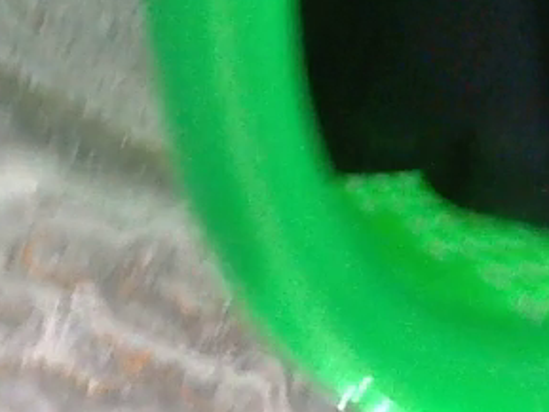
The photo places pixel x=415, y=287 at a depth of one hundred eleven millimetres.
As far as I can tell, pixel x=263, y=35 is eighty-four millimetres from the camera.
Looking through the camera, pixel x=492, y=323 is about one hundred fifteen millimetres away.
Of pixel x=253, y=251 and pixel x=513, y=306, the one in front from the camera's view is pixel x=253, y=251.
